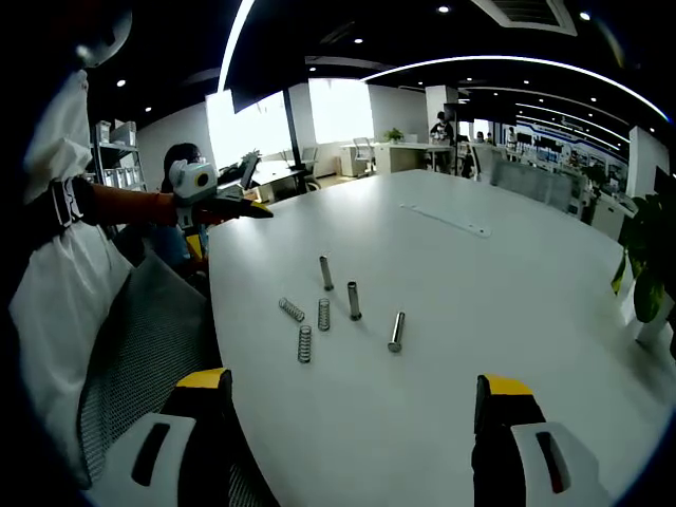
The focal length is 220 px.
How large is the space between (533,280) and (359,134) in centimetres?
516.4

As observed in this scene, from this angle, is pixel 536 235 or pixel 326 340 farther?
pixel 536 235

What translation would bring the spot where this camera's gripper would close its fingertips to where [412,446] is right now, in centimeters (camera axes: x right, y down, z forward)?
(5.6, 10.2, 2.9)

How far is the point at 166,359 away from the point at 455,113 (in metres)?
4.080

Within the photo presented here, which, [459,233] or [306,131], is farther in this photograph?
[306,131]

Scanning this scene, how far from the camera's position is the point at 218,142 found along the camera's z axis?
3.077 metres

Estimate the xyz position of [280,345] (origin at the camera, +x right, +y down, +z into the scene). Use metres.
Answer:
(-0.089, 0.100, 0.274)

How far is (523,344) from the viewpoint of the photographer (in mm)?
218

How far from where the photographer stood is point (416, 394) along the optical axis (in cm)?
20.1

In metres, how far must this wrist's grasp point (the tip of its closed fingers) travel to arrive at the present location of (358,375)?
0.119

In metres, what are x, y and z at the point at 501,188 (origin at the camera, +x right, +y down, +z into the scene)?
(0.740, -0.395, 0.846)

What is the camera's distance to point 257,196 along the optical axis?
3679 millimetres

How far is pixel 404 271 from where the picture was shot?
38.2 cm

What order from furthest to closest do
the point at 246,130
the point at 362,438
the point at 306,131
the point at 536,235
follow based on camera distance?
the point at 306,131
the point at 246,130
the point at 536,235
the point at 362,438

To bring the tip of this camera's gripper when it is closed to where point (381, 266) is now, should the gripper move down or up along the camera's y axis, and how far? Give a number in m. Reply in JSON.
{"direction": "up", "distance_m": 0.068}

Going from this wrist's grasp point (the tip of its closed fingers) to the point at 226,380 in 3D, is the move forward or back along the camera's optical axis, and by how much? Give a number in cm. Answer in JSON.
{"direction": "back", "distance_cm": 3.5}

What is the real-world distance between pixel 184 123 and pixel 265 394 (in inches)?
180.65

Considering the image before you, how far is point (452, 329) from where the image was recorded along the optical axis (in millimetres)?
266

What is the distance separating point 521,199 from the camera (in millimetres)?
717

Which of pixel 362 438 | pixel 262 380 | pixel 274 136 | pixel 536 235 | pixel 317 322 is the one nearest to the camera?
pixel 362 438

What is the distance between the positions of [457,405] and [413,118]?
20.819 feet

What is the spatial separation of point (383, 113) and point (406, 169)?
192.5 cm

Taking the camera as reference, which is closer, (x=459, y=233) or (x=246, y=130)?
(x=459, y=233)

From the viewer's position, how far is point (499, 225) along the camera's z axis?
0.511m

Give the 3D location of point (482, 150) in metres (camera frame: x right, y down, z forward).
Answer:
(1.148, -1.025, 1.464)

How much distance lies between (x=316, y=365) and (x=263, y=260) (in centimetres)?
29.9

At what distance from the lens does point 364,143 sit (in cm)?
424.5
